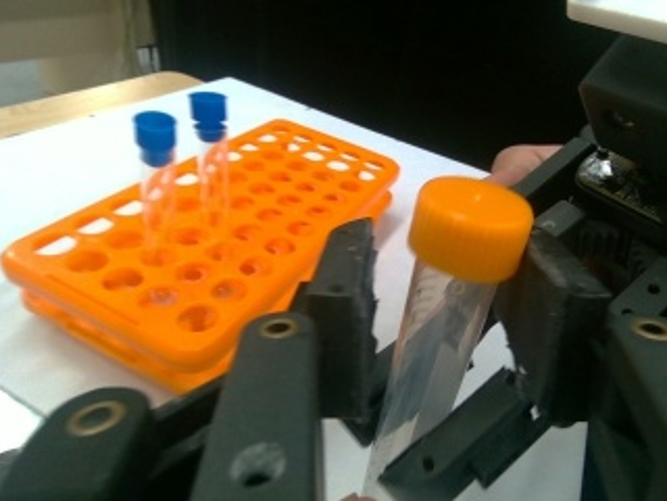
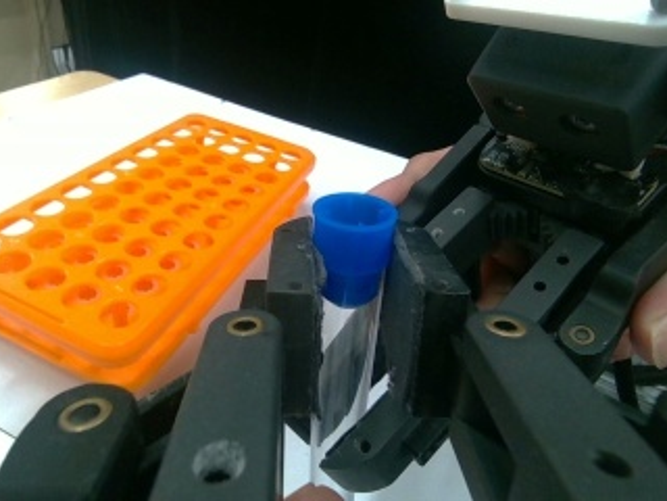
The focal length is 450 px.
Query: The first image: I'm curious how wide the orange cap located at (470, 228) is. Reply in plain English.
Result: Around 2.2 cm across.
